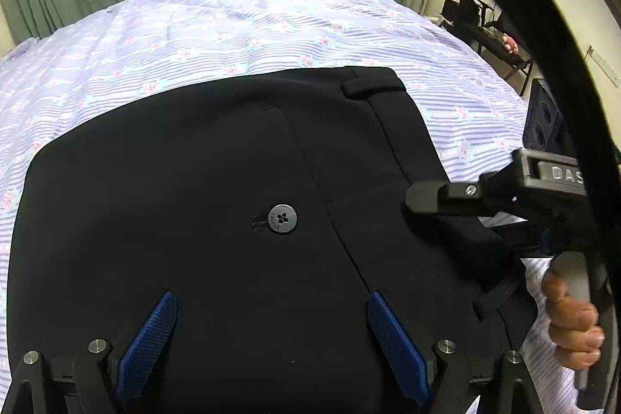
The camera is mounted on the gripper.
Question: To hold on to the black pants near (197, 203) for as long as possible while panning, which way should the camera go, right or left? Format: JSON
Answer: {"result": "left"}

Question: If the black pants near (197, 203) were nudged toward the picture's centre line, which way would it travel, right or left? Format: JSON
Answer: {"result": "right"}

